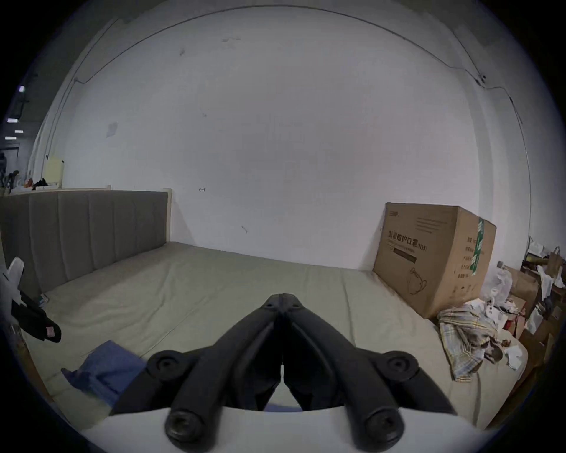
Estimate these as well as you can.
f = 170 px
From the viewpoint of this photo, point <333, 255> is 107.3 cm away.
Point <239, 345> sits 5.8 cm from the camera.
Measured from the camera, point <315, 280> is 83.1 cm away.
The straight-line distance between point <416, 191> and point <239, 345> is 143.0 cm.
Between point <191, 271> and point <416, 191>, the greater distance from the camera belongs to point <416, 191>.
Point <343, 155> has a depth from the camera of 97.7 cm.
